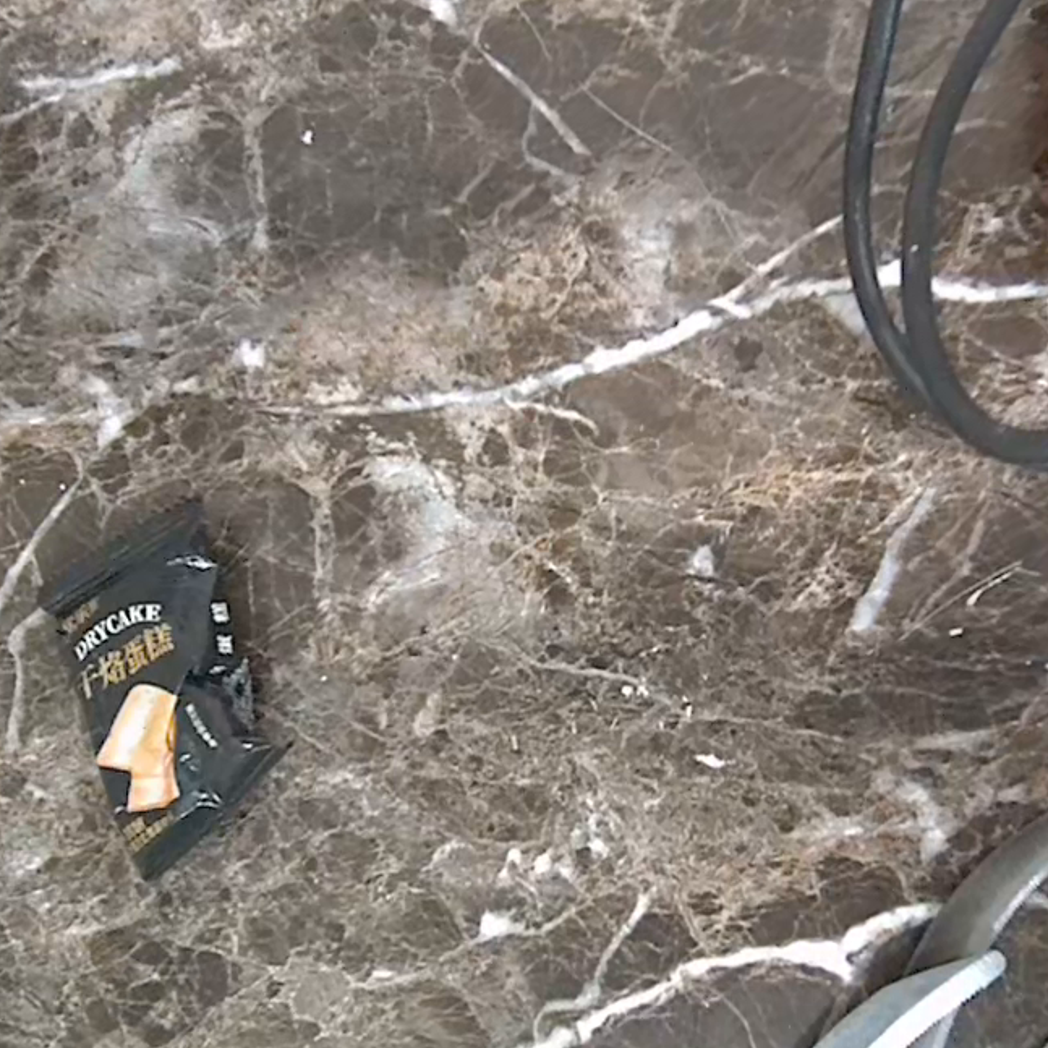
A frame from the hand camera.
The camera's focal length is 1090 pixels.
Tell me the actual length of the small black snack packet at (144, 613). Around 7.6 cm.
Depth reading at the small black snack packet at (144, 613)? Around 27.8 cm.
